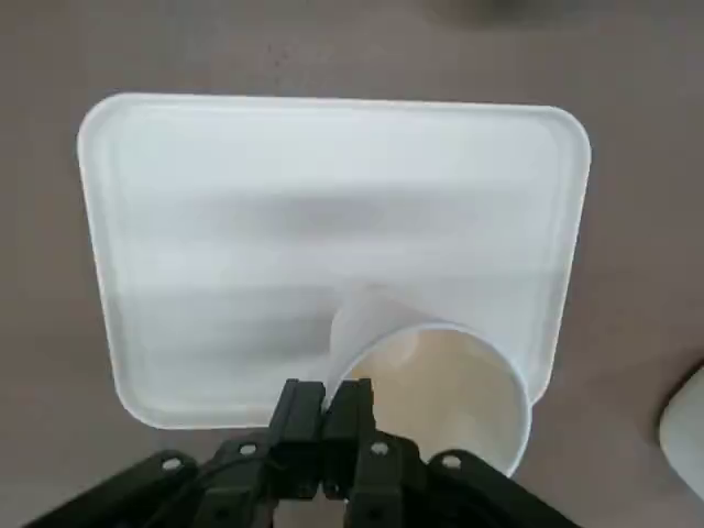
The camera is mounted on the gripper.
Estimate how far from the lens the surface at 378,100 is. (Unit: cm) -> ~25.1 cm
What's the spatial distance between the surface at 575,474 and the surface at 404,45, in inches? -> ~14.0 in
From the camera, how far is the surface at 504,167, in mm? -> ~267 mm
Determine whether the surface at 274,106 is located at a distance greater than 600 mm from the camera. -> no
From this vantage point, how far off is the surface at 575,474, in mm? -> ~352 mm
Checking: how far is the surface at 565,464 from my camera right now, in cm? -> ~34.8 cm
